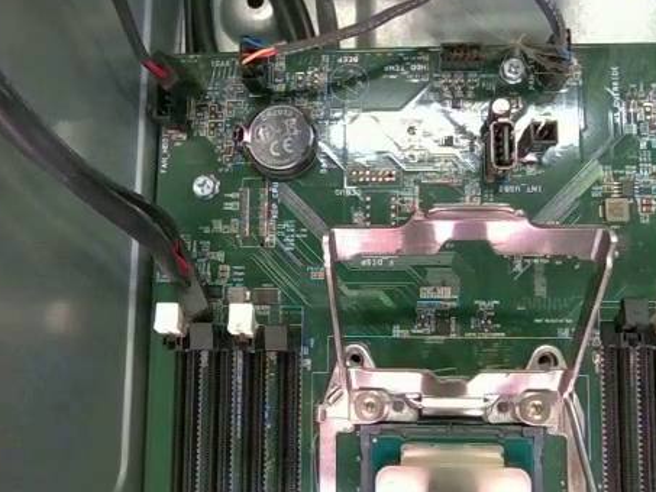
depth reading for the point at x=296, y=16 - 0.19 metres
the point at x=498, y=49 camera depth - 0.17 metres
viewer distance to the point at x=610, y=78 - 0.17 metres
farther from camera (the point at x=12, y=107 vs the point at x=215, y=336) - the point at x=215, y=336
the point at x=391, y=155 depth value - 0.17 metres
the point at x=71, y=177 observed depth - 0.11 metres
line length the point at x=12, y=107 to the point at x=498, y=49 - 0.13 metres
